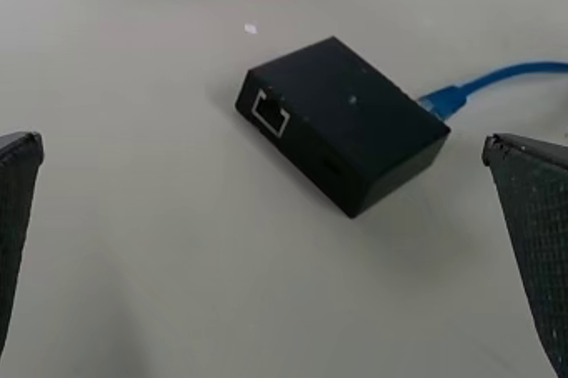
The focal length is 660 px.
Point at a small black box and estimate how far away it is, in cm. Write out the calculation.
Location: (358, 137)
Edge pixels: (277, 58), (407, 180)
Span in the image = sqrt((407 - 277)^2 + (180 - 58)^2) = 178 px
Physical span ≈ 5.3 cm
Distance = focal length * physical span / span in the image = 660 * 5.3 / 178 = 19.7 cm
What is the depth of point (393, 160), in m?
0.184
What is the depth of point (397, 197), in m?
0.193
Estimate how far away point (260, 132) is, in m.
0.199
